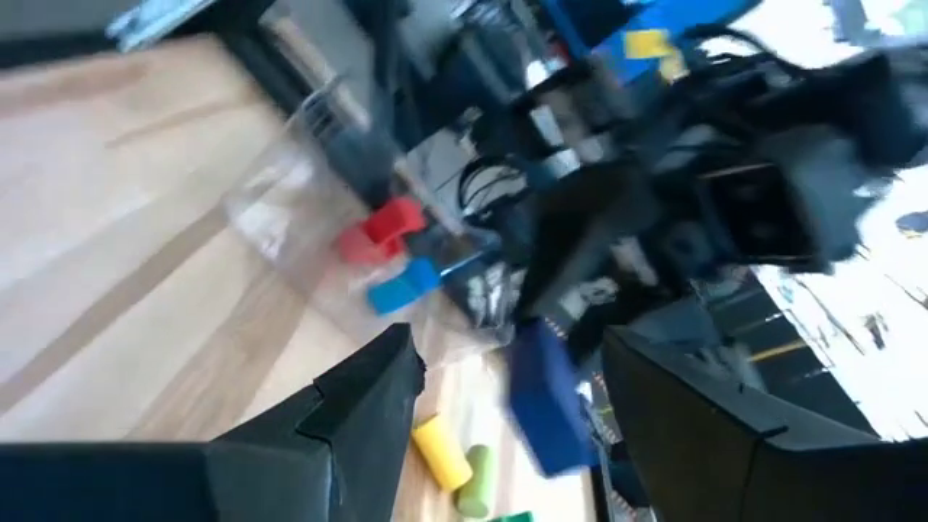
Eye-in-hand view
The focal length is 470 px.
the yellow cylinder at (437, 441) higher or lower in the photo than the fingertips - lower
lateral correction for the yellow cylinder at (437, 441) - left
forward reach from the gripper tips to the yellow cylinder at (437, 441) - 22.7 cm
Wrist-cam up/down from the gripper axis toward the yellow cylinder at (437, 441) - down
